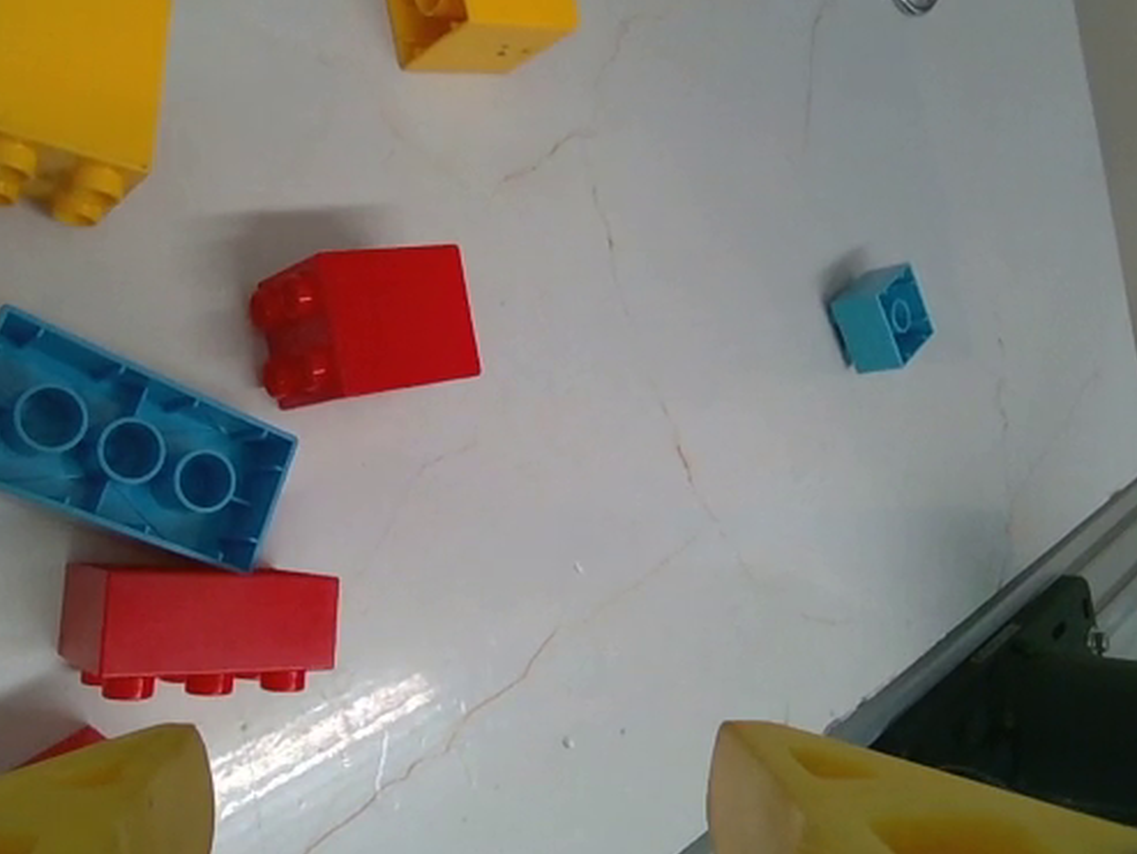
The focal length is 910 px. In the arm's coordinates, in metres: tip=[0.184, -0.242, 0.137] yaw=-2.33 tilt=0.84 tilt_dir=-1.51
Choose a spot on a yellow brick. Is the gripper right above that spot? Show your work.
Yellow brick: pixel (70, 58)
Where the gripper would land: (158, 675)
Error right in the image ~ -0.021 m
Error up in the image ~ 0.112 m
Image right, in the arm's axes = (cos(yaw), sin(yaw)) = (cos(-2.33), sin(-2.33)) = (-0.688, -0.725)
Image up, in the arm's axes = (-sin(yaw), cos(yaw)) = (0.725, -0.688)
Move = error right * image right + error up * image up = -0.021 * (-0.688, -0.725) + 0.112 * (0.725, -0.688) = (0.096, -0.062) m
Target = tip + move = (0.184, -0.242) + (0.096, -0.062) = (0.280, -0.304) m
Distance to move = sqrt(0.096**2 + (-0.062)**2) = 0.114 m
Lined up (within 0.02 m)? 0.114 >= 0.02, so no
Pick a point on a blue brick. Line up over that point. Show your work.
Blue brick: pixel (61, 423)
Where the gripper would land: (158, 675)
Error right in the image ~ -0.016 m
Error up in the image ~ 0.046 m
Image right, in the arm's axes = (cos(yaw), sin(yaw)) = (cos(-2.33), sin(-2.33)) = (-0.688, -0.725)
Image up, in the arm's axes = (-sin(yaw), cos(yaw)) = (0.725, -0.688)
Move = error right * image right + error up * image up = -0.016 * (-0.688, -0.725) + 0.046 * (0.725, -0.688) = (0.044, -0.020) m
Target = tip + move = (0.184, -0.242) + (0.044, -0.020) = (0.228, -0.262) m
Distance to move = sqrt(0.044**2 + (-0.020)**2) = 0.048 m
Lined up already (within 0.02 m)? 0.048 >= 0.02, so no
